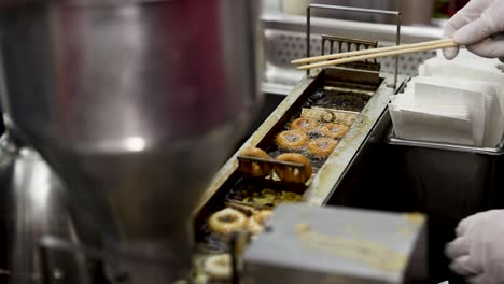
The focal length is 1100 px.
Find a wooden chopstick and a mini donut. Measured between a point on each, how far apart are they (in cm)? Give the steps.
Wooden chopstick: pixel (368, 52), depth ≈ 140.4 cm
Mini donut: pixel (227, 221), depth ≈ 125.1 cm
Gap in the image plane ≈ 26.9 cm
Depth gap = 140.4 - 125.1 = 15.3 cm
Straight-line distance = √(gap in the image plane² + depth gap²) = √(26.9² + 15.3²) = 30.9 cm
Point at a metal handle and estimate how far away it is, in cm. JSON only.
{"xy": [358, 11], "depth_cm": 160.4}
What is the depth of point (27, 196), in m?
1.13
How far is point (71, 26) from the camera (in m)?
0.95
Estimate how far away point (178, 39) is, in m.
0.96
